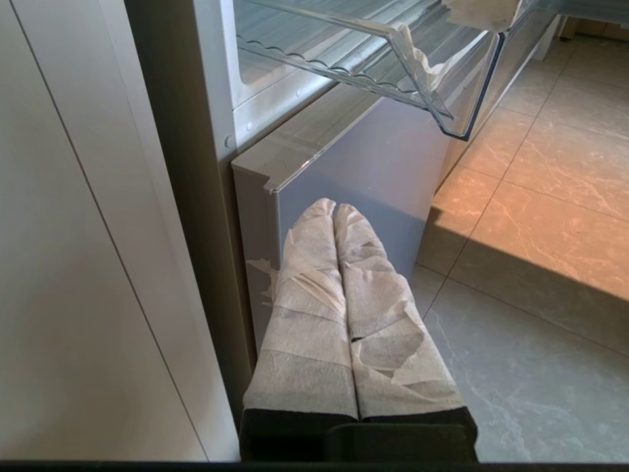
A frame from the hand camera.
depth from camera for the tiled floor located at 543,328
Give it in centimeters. roughly 119.5 centimeters
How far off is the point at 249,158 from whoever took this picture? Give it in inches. roughly 14.4 inches
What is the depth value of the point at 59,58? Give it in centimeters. roughly 22.3 centimeters
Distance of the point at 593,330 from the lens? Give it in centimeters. roughly 119.5 centimeters
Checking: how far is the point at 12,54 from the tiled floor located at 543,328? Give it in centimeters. roughly 130.3 centimeters
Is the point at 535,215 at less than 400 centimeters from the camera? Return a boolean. true
